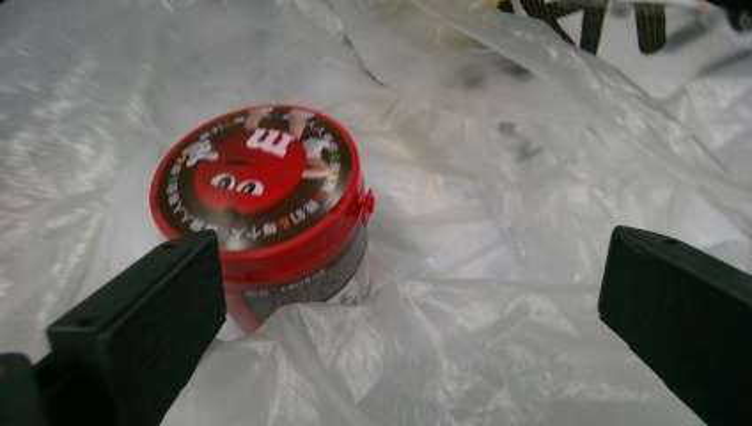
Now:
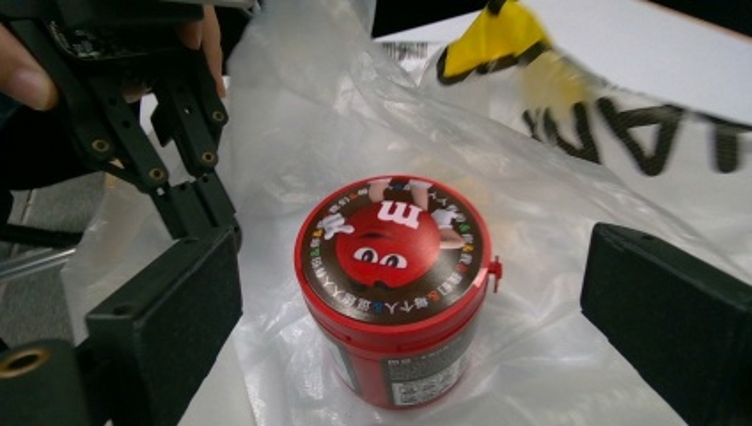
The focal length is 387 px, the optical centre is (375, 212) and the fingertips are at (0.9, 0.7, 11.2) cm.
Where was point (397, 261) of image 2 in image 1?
[253, 188]
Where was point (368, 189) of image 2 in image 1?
[245, 117]
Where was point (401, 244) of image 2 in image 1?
[263, 171]
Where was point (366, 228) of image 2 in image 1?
[231, 155]
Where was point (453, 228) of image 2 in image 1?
[322, 156]
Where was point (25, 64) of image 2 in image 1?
out of view
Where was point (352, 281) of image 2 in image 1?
[203, 206]
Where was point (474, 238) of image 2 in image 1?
[342, 167]
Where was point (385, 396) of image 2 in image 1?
[262, 330]
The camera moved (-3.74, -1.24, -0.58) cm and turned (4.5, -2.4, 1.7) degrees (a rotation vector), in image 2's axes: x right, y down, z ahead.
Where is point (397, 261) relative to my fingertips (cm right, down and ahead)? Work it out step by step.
In image 1: (253, 188)
Lens distortion: small
Corrected for the turn = (253, 188) rotated by (-4.5, 2.4, -1.7) degrees = (271, 222)
Shift in x = 271 - 397 = -126 px
Pixels from centre = 271 - 375 = -104 px
Depth = (focal length × move right - pixels from centre × move ahead) / shift = (387 × (-3.74) - (-104) × (-0.58)) / (-126) = (-1447.38 - 60.32) / (-126) = -1507.7 / (-126) = 12.0 cm
Right of the camera = (x - centre x) × depth / focal length = (397 - 375) × 12.0 / 387 = 0.7 cm
Down from the camera = (y - centre y) × depth / focal length = (261 - 212) × 12.0 / 387 = 1.5 cm
From the fingertips = (right, down, depth) - fingertips = (0.7, 1.5, 12.0) - (0.9, 0.7, 11.2) = (-0.2, 0.8, 0.8) cm
If I closed now, would that point be between the fingertips? maybe
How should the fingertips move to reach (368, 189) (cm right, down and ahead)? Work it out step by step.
In image 1: (245, 117)
Lens distortion: small
Corrected for the turn = (245, 117) rotated by (-4.5, 2.4, -1.7) degrees = (262, 153)
Shift in x = 262 - 368 = -106 px
Pixels from centre = 262 - 375 = -113 px
Depth = (focal length × move right - pixels from centre × move ahead) / shift = (387 × (-3.74) - (-113) × (-0.58)) / (-106) = (-1447.38 - 65.54) / (-106) = -1512.92 / (-106) = 14.3 cm
Right of the camera = (x - centre x) × depth / focal length = (368 - 375) × 14.3 / 387 = -0.3 cm
Down from the camera = (y - centre y) × depth / focal length = (189 - 212) × 14.3 / 387 = -0.8 cm
From the fingertips = (right, down, depth) - fingertips = (-0.3, -0.8, 14.3) - (0.9, 0.7, 11.2) = (-1.2, -1.5, 3.1) cm
If I closed now, would that point be between the fingertips? no
